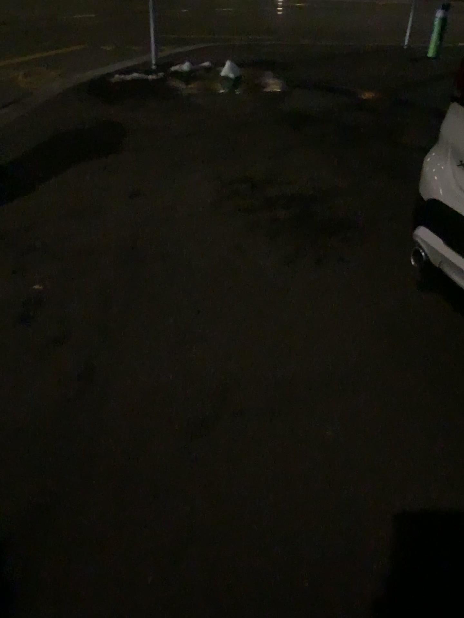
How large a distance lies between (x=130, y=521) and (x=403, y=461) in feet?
2.78

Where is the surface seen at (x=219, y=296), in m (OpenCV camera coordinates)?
(-0.05, -0.02, 2.34)

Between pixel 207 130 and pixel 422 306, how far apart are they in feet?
9.35

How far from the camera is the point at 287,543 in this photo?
1374 mm

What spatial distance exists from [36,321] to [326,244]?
156cm

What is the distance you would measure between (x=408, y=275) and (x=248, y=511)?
1.59 metres

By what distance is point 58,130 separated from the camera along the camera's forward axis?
432cm

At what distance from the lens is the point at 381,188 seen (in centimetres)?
358

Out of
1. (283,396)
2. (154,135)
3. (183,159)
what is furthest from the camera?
(154,135)

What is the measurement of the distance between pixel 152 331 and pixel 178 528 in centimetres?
88

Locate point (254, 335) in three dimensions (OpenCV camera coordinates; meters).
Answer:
(0.09, 0.14, 2.11)

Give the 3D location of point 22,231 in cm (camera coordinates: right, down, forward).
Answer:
(-112, -38, 277)

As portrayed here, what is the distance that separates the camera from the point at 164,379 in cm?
188

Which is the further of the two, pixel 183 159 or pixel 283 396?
pixel 183 159

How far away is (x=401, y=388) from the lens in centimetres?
190

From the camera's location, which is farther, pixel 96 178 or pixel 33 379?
pixel 96 178

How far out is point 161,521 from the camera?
55.5 inches

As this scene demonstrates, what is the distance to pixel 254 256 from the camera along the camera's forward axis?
105 inches

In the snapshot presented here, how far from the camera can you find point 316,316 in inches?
89.1

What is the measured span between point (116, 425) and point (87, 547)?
1.40 feet

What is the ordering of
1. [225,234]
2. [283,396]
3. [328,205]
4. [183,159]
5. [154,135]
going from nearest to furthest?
[283,396] < [225,234] < [328,205] < [183,159] < [154,135]

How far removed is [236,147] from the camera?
164 inches
